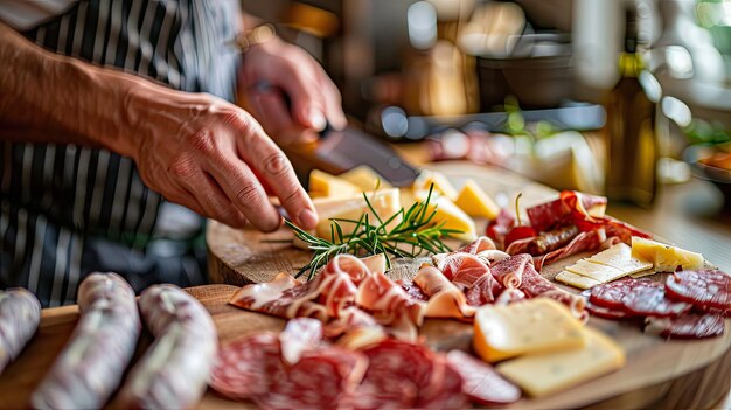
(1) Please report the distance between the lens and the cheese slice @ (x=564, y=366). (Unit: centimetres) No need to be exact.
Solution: 95 cm
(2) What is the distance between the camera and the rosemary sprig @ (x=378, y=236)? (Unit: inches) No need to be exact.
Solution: 50 in
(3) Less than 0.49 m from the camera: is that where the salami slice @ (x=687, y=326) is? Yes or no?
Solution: no
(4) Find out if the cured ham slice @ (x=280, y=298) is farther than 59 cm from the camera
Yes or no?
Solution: yes
